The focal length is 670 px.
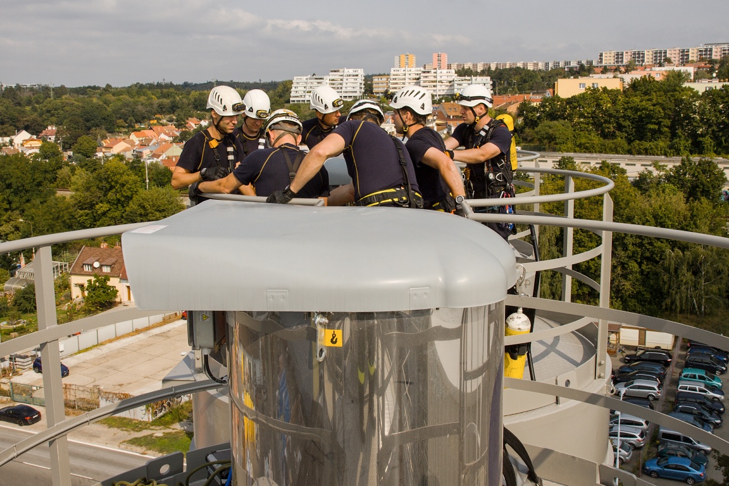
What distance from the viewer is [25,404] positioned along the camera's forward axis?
101 ft

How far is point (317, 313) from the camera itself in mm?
2169

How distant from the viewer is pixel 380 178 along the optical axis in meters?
3.96

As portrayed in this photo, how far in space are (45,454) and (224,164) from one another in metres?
24.2

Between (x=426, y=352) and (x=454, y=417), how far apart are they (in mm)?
257

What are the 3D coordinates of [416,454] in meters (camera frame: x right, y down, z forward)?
(0.17, 0.69, 2.22)

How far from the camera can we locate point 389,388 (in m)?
2.18

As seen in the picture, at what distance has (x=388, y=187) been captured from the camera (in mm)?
3966

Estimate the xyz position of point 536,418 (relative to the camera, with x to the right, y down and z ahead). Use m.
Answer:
(1.54, 1.57, 6.05)

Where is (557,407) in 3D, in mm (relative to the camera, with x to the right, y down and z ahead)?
(1796, 1530, 6266)

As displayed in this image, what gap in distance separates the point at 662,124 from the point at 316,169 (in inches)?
3117

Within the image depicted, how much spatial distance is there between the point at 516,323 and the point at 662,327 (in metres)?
1.89

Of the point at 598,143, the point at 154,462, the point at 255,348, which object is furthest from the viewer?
the point at 598,143

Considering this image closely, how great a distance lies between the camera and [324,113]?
646 cm

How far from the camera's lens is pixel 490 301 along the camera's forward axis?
2.23 m

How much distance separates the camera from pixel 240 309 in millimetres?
2222

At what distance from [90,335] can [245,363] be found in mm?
42444

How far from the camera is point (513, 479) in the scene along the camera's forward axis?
3076 millimetres

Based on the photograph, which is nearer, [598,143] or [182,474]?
[182,474]

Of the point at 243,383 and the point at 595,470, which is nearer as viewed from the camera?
the point at 243,383

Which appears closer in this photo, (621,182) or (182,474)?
(182,474)

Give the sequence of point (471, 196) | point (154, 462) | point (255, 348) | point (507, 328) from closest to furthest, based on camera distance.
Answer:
point (255, 348)
point (154, 462)
point (507, 328)
point (471, 196)

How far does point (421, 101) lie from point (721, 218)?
161 feet
